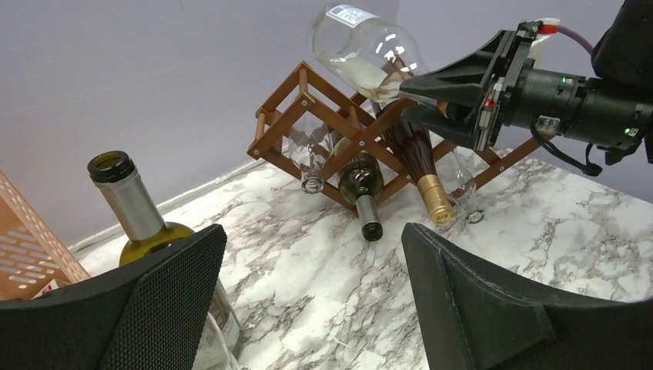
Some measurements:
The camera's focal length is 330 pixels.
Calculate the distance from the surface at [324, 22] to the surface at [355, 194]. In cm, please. Roughly 24.1 centimetres
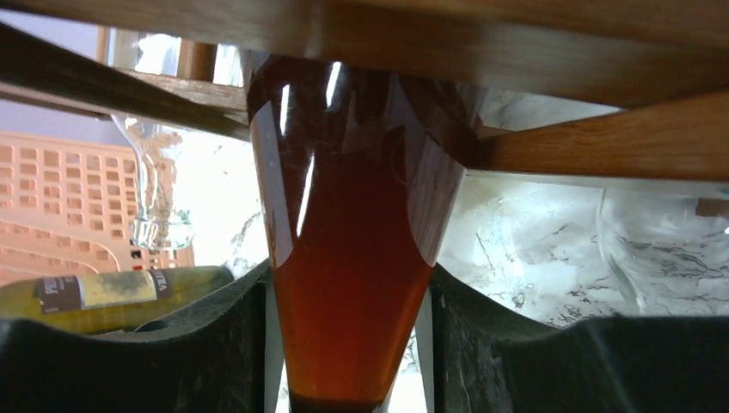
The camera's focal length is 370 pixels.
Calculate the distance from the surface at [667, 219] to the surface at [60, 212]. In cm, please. Roughly 55.7 centimetres
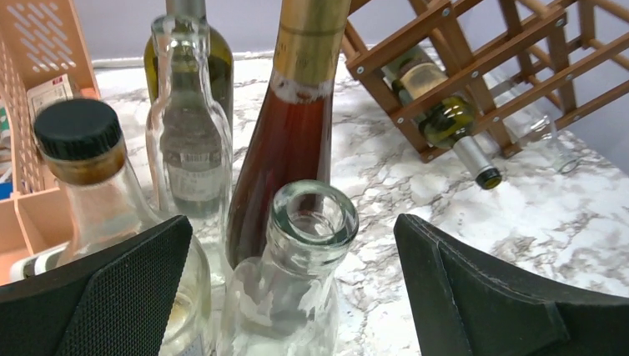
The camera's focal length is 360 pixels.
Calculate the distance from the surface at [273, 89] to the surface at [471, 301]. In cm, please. Roughly 12.9 centimetres
